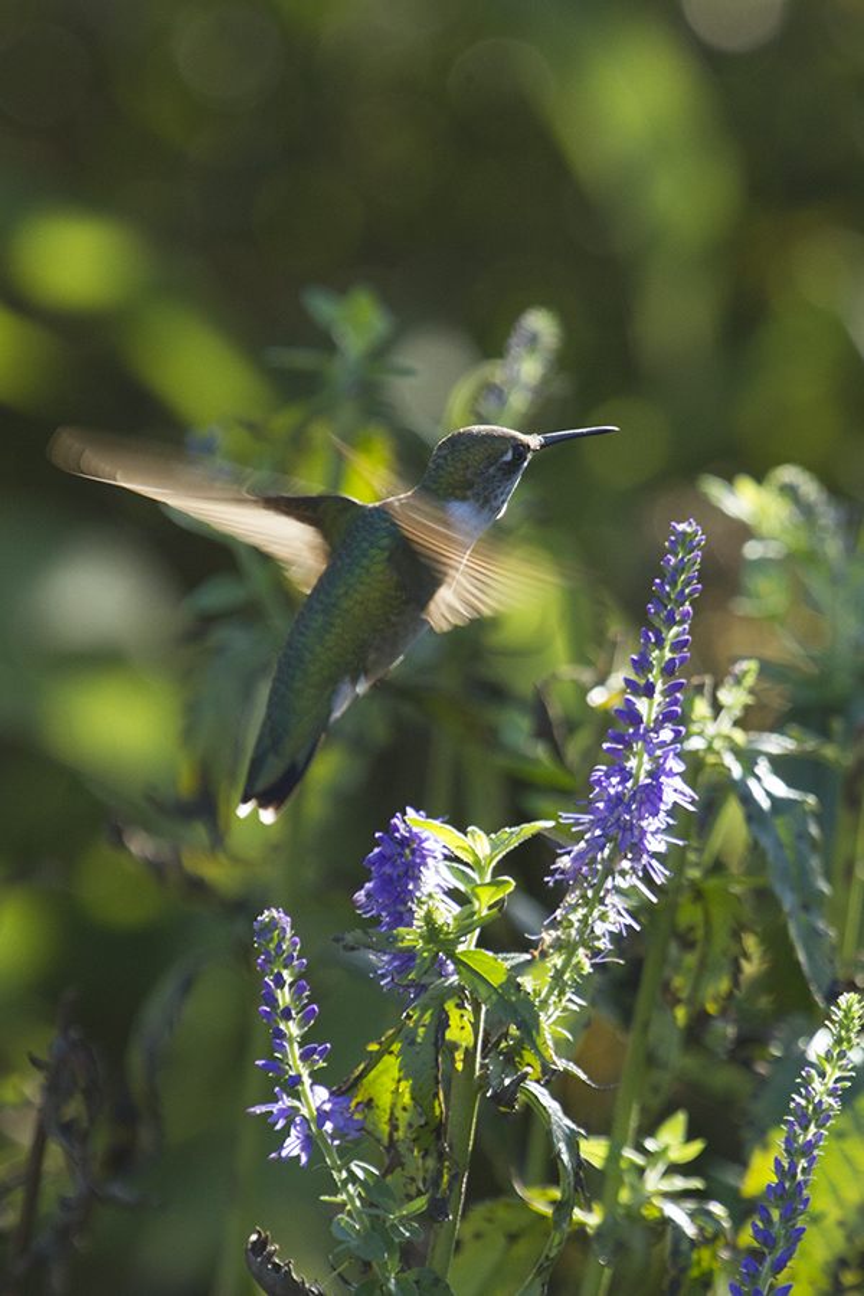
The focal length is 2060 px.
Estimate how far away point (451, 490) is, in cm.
38.1
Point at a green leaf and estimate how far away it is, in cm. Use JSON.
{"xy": [789, 861], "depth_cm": 32.5}
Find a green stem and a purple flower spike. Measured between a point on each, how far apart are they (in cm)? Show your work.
Green stem: pixel (458, 1148), depth ≈ 28.1 cm
Purple flower spike: pixel (637, 763), depth ≈ 27.4 cm
Offset across the image ≈ 5.8 cm
Depth offset = 28.1 − 27.4 = 0.7 cm
Straight-line distance = √(offset across the image² + depth offset²) = √(5.8² + 0.7²) = 5.8 cm
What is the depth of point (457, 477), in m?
0.381
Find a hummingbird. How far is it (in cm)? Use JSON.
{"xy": [343, 568], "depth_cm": 39.1}
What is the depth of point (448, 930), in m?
0.278
